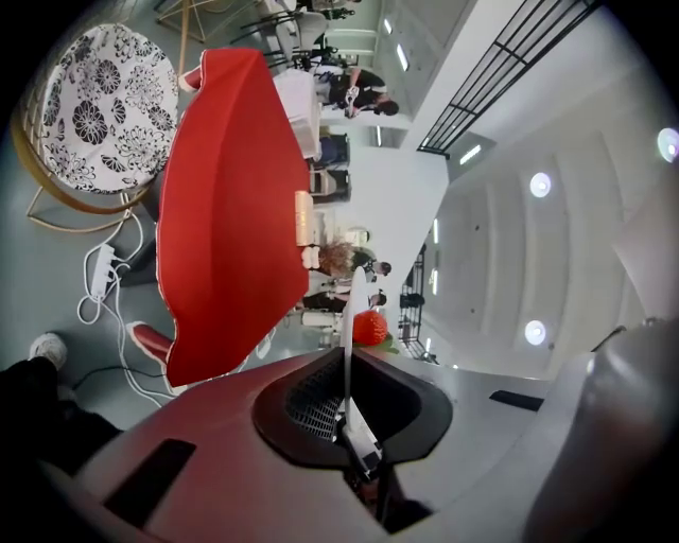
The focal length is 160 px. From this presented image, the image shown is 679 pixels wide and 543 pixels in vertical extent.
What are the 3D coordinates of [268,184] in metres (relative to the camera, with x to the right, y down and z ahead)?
(-0.197, -0.228, 0.374)

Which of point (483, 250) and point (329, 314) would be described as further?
point (483, 250)

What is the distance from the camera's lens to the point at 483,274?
4.415 meters

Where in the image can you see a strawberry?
[367,327]

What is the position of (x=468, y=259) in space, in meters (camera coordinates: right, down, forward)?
(4.493, -0.380, 4.944)

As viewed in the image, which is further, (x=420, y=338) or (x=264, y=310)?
(x=420, y=338)

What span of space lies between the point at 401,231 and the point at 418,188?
1.190 meters

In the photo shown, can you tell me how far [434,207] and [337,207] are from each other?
236.1 cm

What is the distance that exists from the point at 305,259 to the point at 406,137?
3961 mm

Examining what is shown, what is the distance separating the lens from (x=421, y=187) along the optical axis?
342.9cm

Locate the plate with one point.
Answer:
[351, 307]

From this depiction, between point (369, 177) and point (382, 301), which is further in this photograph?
point (369, 177)

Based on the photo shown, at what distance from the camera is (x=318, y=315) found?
3416 millimetres

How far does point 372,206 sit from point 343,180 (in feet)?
3.375

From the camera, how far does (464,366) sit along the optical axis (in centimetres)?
470.9

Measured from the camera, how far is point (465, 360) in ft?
15.558

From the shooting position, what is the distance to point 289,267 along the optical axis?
0.563 m

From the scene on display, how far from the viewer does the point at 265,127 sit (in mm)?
303

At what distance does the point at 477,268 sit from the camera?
4.593 metres
